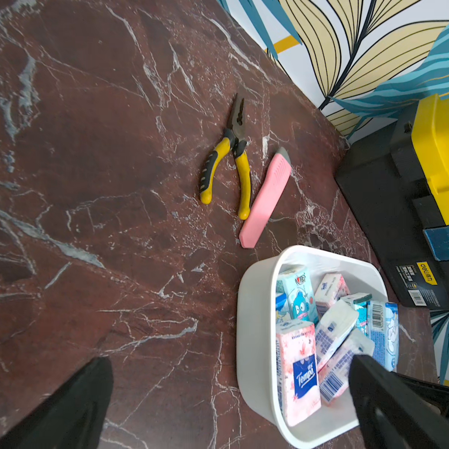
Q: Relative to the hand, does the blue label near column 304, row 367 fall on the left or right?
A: right
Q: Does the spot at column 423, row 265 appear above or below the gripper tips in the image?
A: Above
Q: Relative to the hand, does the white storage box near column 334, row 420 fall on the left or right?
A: right
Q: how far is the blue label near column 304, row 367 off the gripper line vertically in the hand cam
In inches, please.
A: down 5.0
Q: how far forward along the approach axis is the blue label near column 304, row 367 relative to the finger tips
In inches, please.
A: 3.5
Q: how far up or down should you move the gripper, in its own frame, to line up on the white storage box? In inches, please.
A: down 6.9
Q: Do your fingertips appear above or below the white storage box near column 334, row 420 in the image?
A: Above
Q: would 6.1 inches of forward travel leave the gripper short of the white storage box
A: No
